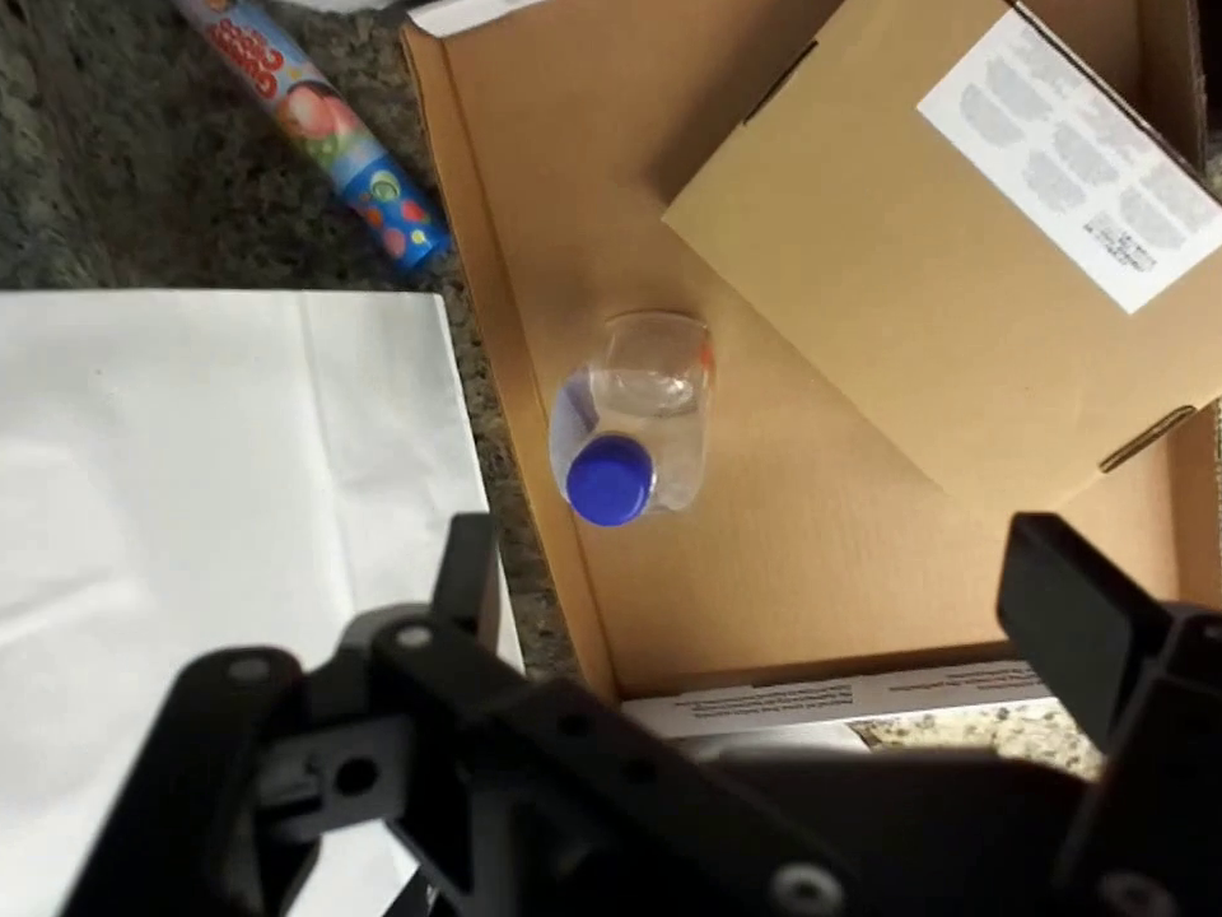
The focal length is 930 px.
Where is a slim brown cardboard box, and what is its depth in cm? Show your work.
Position in the image: (947, 282)
Edges: (795, 68), (1159, 418)
Apparent size = √((1159 − 795)² + (418 − 68)²) = 505 px
Actual size ≈ 21.9 cm
Distance = focal length × actual size ÷ apparent size = 930 × 21.9 ÷ 505 = 40.3 cm
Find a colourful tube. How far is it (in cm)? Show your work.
Position in the image: (322, 126)
Edges: (294, 139), (341, 99)
Apparent size = √((341 − 294)² + (139 − 99)²) = 62 px
Actual size ≈ 3.0 cm
Distance = focal length × actual size ÷ apparent size = 930 × 3.0 ÷ 62 = 45.0 cm
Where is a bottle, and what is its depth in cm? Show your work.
Position in the image: (639, 422)
Edges: (551, 413), (707, 425)
Apparent size = √((707 − 551)² + (425 − 413)²) = 156 px
Actual size ≈ 6.4 cm
Distance = focal length × actual size ÷ apparent size = 930 × 6.4 ÷ 156 = 38.2 cm
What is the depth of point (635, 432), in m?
0.358
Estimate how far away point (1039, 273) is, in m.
0.402
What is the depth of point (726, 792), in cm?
8.0
